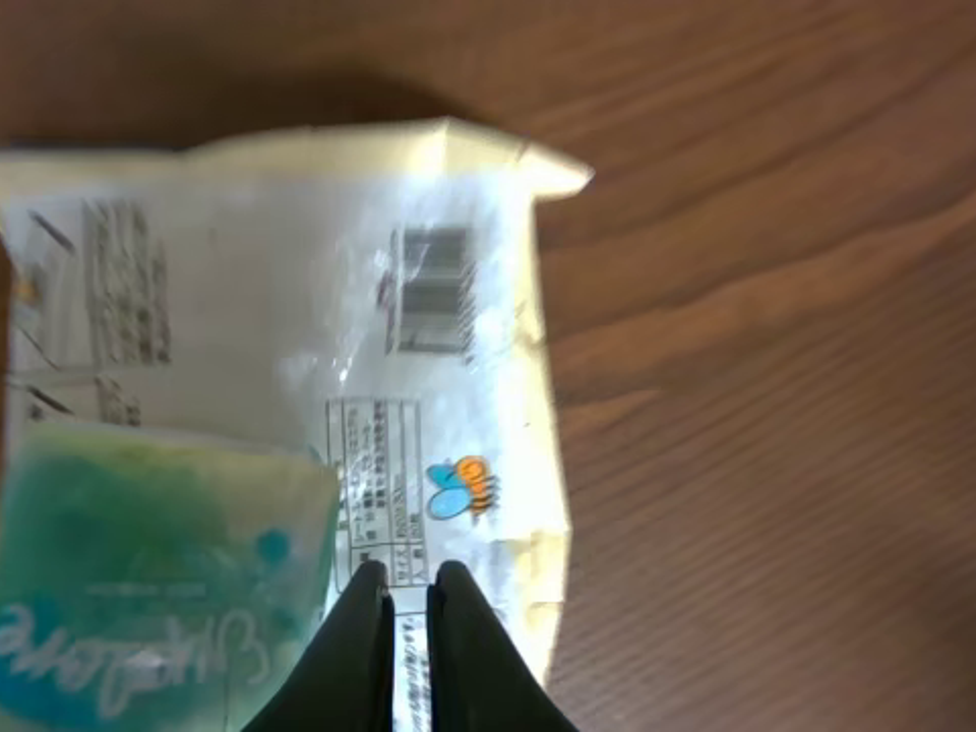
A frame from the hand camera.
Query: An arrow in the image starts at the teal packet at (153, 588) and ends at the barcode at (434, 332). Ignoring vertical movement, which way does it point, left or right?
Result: right
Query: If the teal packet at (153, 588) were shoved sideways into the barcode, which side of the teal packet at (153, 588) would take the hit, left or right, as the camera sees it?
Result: right
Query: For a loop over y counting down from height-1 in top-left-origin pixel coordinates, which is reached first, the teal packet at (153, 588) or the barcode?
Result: the teal packet
